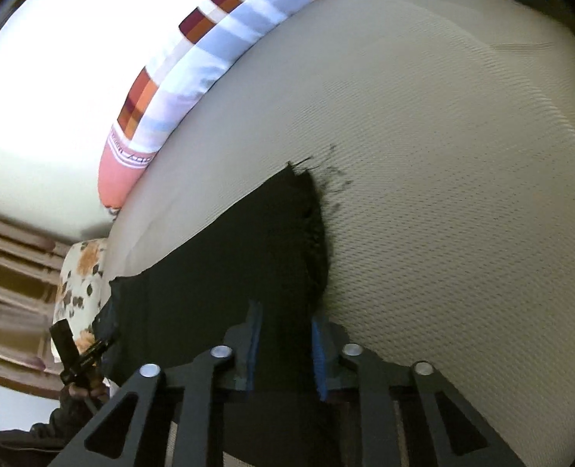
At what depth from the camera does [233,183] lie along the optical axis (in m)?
0.202

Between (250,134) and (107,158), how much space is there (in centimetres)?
57.9

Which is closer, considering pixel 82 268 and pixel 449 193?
pixel 449 193

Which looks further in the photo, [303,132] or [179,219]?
[179,219]

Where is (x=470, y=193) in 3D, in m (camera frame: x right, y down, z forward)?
(0.075, -0.017, 0.077)

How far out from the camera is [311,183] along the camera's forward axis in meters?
0.137

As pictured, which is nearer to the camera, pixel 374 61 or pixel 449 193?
pixel 449 193

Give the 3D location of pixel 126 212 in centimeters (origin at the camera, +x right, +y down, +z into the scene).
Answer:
(-48.0, -7.0, 59.9)

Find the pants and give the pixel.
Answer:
(247, 261)

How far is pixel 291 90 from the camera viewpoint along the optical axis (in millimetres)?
192

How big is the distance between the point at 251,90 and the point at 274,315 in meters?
0.258

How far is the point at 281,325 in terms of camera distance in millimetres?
116

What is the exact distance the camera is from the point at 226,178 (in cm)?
21.5

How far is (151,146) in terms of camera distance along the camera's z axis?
0.476 metres

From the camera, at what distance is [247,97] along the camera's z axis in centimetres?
25.4

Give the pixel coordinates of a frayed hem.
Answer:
(317,214)

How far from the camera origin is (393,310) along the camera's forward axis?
85mm

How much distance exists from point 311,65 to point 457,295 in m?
0.219

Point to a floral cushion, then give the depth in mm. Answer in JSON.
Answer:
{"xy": [81, 291], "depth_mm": 715}

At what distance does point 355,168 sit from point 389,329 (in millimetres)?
81
